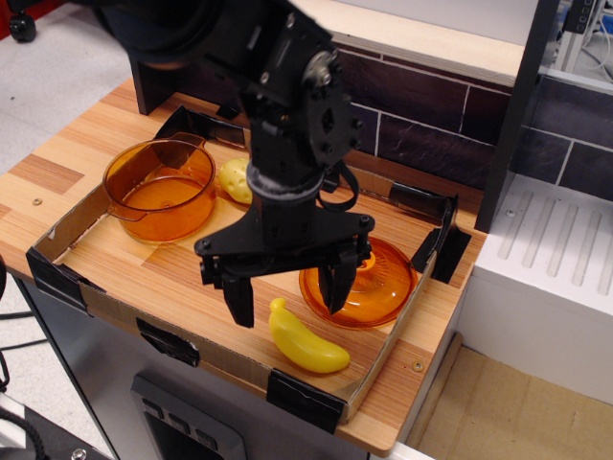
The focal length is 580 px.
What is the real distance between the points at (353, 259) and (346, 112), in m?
0.098
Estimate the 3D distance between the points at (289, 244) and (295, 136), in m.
0.077
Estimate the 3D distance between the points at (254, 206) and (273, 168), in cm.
6.2
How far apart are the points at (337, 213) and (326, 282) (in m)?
0.053
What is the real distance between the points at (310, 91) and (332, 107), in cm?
2.4
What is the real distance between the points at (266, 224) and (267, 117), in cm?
6.0
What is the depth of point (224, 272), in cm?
32.7
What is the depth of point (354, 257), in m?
0.339
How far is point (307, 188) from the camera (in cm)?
28.9
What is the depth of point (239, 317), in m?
0.352
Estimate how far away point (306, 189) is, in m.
0.288
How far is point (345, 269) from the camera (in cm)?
34.3
